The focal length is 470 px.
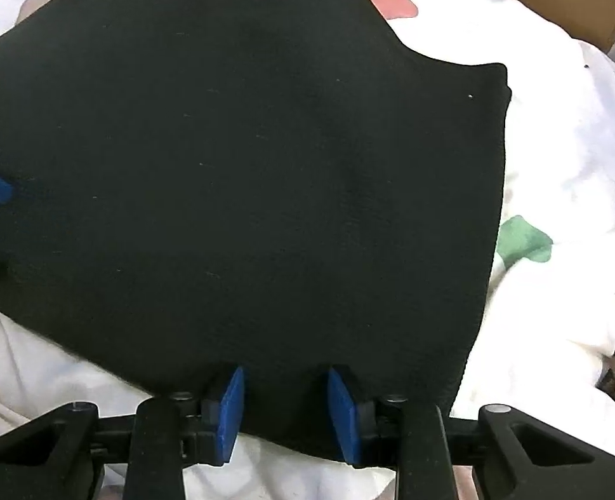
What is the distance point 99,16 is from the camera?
231 millimetres

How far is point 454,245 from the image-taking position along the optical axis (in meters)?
0.17

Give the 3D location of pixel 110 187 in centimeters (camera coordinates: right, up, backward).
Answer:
(-7.6, 2.4, -17.0)

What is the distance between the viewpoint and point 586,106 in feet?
0.96

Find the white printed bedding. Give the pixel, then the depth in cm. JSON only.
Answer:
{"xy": [573, 190], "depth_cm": 24.7}

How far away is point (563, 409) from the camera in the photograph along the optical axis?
0.564ft

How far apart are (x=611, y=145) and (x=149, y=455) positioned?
0.32 metres

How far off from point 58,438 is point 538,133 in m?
0.30

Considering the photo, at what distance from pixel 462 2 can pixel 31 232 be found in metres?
0.38

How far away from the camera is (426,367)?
148mm

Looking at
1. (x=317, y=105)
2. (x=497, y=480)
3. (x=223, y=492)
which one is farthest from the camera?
(x=317, y=105)

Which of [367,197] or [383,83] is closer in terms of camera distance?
[367,197]

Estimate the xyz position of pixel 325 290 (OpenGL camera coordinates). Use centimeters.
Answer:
(0.6, -1.3, -15.5)

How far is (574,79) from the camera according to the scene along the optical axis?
314 mm

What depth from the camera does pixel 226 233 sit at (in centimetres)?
16.3

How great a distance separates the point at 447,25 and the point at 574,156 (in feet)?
0.53

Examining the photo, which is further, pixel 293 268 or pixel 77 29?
pixel 77 29

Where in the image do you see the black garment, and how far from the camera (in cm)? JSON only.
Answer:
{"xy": [237, 164], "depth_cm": 17.7}

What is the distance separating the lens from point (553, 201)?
0.800 ft
